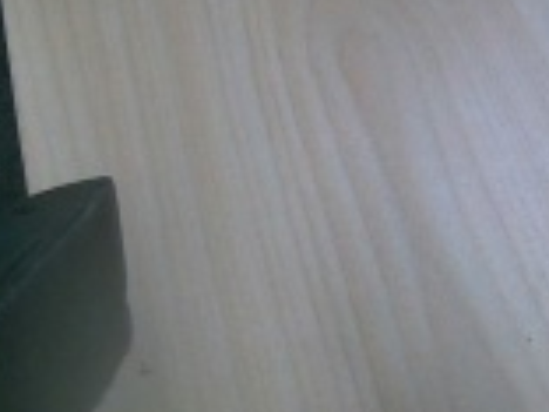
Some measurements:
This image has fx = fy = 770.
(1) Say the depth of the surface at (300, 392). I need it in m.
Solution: I'd say 0.133 meters.
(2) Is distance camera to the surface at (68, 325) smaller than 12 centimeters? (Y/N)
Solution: Y.
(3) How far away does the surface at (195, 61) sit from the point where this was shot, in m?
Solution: Close to 0.168 meters.
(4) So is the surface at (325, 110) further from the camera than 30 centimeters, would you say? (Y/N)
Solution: N.
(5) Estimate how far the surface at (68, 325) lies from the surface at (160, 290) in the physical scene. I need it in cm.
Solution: It comes to 6.7 centimeters.
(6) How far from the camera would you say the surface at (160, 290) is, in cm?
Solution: It's roughly 14.8 centimeters from the lens.
